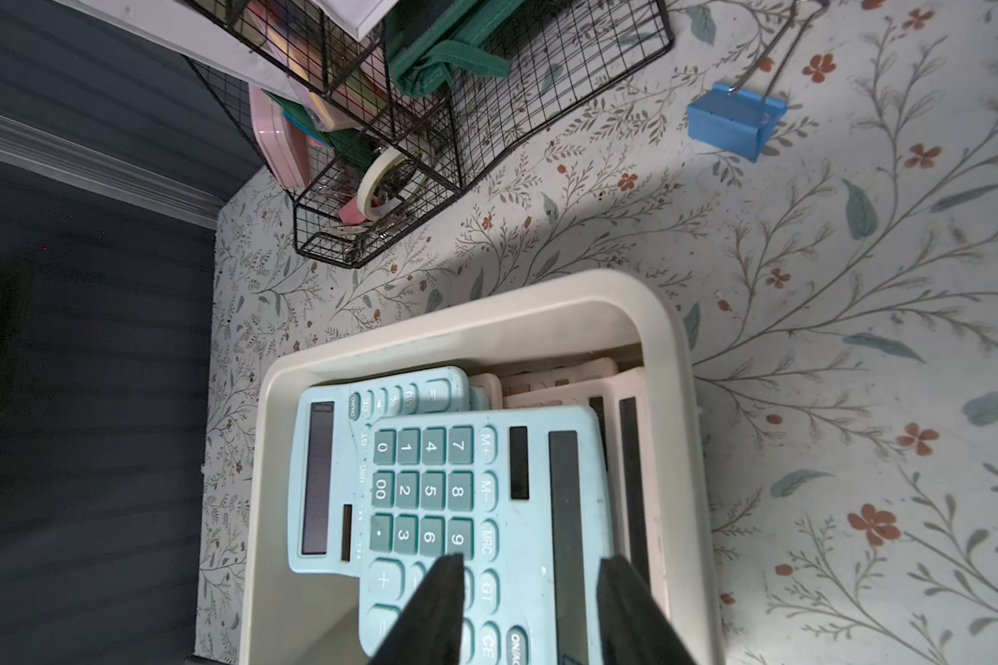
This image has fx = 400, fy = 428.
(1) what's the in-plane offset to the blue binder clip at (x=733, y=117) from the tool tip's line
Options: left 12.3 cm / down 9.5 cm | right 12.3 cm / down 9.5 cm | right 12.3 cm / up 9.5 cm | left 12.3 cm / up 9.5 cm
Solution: right 12.3 cm / up 9.5 cm
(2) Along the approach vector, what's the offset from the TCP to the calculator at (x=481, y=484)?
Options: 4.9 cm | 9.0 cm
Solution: 9.0 cm
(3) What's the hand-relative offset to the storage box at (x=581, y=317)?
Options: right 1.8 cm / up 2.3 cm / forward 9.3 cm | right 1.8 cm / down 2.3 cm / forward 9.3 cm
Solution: right 1.8 cm / up 2.3 cm / forward 9.3 cm
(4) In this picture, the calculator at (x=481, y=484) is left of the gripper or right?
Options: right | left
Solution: left
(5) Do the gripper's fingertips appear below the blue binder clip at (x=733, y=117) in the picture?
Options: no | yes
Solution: yes
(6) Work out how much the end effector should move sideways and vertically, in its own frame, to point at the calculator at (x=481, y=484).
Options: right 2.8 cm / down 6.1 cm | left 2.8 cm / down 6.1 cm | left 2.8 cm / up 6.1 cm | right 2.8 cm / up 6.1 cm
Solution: left 2.8 cm / down 6.1 cm
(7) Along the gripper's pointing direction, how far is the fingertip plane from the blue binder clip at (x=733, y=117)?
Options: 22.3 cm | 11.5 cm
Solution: 22.3 cm
